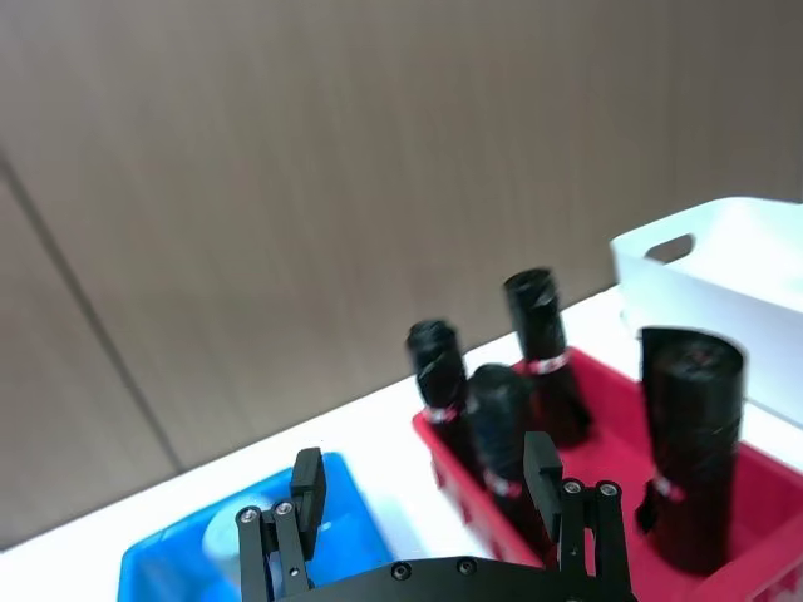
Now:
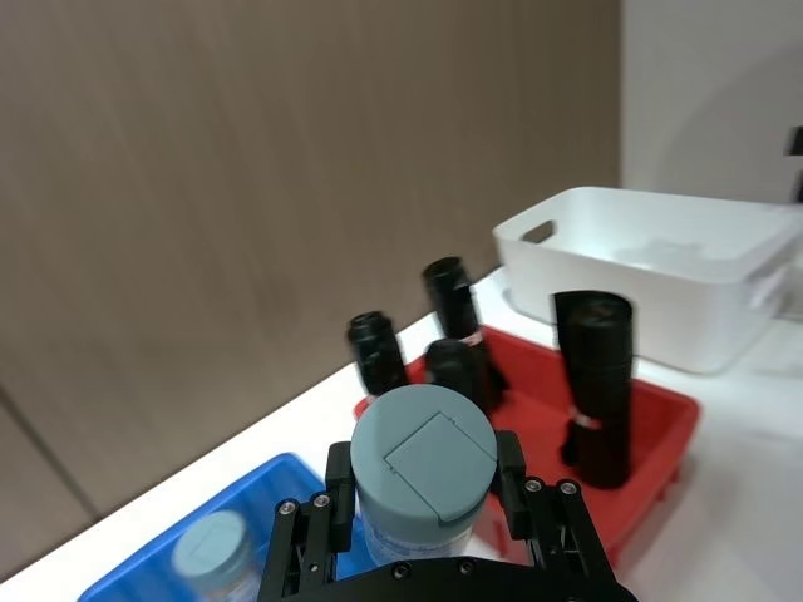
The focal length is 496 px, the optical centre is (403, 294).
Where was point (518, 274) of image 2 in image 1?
[634, 295]
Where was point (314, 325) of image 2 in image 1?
[400, 321]
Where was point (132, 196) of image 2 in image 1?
[232, 178]
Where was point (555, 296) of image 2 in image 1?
[643, 331]
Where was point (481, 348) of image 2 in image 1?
[563, 373]
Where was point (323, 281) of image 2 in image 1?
[413, 277]
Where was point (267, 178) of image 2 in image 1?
[364, 168]
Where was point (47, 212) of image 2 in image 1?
[157, 189]
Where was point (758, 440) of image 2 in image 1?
out of view
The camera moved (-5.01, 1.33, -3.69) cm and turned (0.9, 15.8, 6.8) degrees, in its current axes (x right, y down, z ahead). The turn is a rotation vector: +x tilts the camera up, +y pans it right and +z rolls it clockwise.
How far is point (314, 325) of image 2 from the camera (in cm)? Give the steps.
Match in image 1: (400, 321)
Lens distortion: small
Corrected for the turn = (400, 321) rotated by (-0.9, -15.8, -6.8) degrees = (264, 339)
Shift in x = 264 - 314 = -50 px
Pixels from centre = 264 - 403 = -139 px
Depth = (focal length * move right - pixels from centre * move ahead) / shift = (496 * (-5.01) - (-139) * (-3.69)) / (-50) = (-2484.96 - 512.91) / (-50) = -2997.87 / (-50) = 60.0 cm
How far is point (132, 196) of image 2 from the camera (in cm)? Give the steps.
Match in image 1: (232, 178)
Lens distortion: small
Corrected for the turn = (232, 178) rotated by (-0.9, -15.8, -6.8) degrees = (44, 202)
Shift in x = 44 - 132 = -88 px
Pixels from centre = 44 - 403 = -359 px
Depth = (focal length * move right - pixels from centre * move ahead) / shift = (496 * (-5.01) - (-359) * (-3.69)) / (-88) = (-2484.96 - 1324.71) / (-88) = -3809.67 / (-88) = 43.3 cm
